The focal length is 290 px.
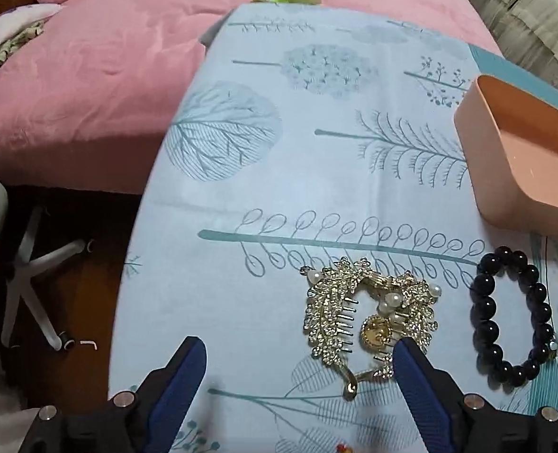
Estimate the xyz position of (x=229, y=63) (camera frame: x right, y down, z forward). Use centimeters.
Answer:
(-4.8, -15.4, 24.0)

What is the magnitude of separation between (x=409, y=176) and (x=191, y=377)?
0.591 feet

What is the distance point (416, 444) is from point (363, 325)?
0.274 ft

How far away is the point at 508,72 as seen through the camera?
262mm

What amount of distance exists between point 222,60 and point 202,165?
127 millimetres

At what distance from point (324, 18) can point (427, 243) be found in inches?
11.18

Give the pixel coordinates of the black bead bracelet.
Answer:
(511, 314)

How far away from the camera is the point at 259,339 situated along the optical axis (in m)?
0.149

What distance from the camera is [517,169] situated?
0.193 meters

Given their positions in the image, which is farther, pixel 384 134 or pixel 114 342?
pixel 384 134

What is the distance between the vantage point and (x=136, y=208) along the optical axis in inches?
36.02

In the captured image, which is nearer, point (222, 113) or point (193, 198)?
point (193, 198)

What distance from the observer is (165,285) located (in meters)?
0.162

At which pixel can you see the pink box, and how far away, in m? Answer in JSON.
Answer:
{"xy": [535, 158], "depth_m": 0.201}

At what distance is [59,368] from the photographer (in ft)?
2.331

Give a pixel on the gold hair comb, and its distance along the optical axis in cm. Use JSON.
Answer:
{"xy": [364, 319], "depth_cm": 15.2}

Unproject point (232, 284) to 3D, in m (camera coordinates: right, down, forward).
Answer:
(-0.026, 0.033, 0.161)

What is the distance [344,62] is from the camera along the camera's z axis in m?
0.239

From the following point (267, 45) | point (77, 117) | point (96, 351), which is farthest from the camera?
point (96, 351)

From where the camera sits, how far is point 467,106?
0.187 meters

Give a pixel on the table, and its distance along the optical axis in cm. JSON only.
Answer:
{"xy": [250, 172], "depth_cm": 19.0}
